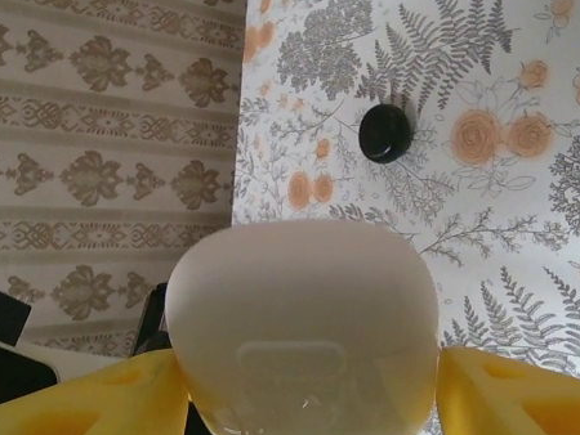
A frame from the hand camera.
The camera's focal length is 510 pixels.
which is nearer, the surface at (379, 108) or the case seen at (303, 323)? the case seen at (303, 323)
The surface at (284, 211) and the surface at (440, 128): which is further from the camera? the surface at (284, 211)
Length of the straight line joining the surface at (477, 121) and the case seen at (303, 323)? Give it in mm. 311 millimetres
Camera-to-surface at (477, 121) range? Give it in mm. 349 millimetres
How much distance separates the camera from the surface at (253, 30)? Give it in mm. 616 millimetres
